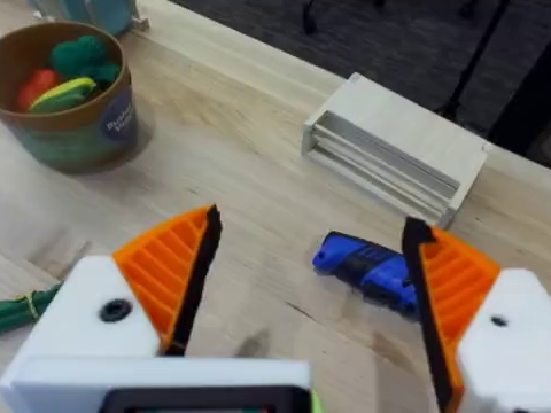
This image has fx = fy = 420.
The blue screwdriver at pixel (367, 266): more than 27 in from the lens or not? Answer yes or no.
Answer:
no
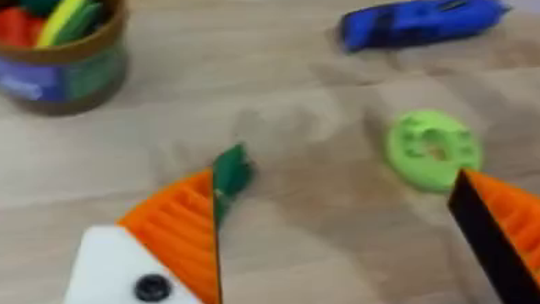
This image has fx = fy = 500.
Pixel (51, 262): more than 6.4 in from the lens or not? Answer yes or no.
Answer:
yes
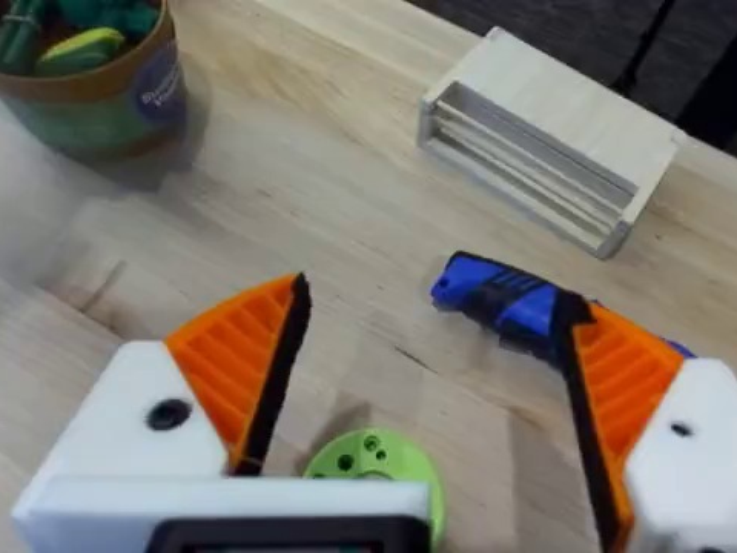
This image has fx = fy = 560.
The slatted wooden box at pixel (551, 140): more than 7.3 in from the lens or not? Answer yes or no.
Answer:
yes
